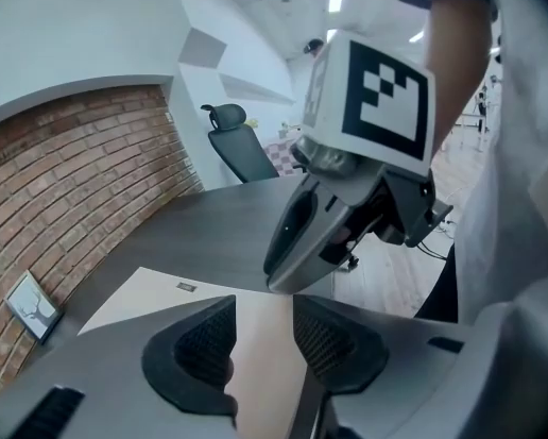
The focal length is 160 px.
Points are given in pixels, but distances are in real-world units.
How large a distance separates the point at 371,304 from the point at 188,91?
1.546m

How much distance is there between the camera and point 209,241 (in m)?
0.357

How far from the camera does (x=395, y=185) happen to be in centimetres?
8.9

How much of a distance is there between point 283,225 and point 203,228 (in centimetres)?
33.7

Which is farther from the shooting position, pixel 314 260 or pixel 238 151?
pixel 238 151

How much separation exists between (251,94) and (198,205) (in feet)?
6.588

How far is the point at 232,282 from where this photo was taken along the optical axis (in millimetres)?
243

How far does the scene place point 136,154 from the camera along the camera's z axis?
1.899ft

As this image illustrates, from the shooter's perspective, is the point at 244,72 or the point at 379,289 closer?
the point at 379,289

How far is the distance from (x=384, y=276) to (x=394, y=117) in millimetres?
1109

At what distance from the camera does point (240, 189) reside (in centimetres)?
59.2

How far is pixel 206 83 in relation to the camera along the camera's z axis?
0.770 meters

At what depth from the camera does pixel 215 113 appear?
2.099ft

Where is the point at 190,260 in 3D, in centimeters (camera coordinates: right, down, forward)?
(-17.9, 9.0, 31.2)

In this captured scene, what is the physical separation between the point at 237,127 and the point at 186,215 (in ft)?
1.924

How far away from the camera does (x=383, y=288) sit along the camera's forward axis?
82.2cm

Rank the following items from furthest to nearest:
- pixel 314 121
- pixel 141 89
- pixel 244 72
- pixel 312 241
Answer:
pixel 244 72
pixel 141 89
pixel 312 241
pixel 314 121

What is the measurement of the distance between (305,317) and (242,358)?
136mm

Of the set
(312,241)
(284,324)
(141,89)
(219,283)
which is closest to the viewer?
(312,241)

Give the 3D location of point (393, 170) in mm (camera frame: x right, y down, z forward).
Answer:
(76, -31, 87)

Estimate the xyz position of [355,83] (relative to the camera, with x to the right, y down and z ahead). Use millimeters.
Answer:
(46, -74, 67)

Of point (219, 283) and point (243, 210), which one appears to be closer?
point (219, 283)

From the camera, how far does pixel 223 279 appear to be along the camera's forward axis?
25.3cm
